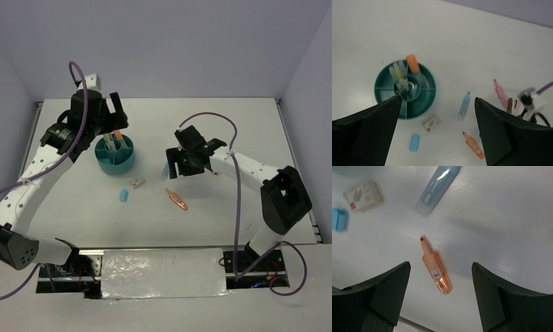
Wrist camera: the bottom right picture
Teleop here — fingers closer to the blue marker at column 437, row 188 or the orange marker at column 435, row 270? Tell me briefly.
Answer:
Nearer: the orange marker
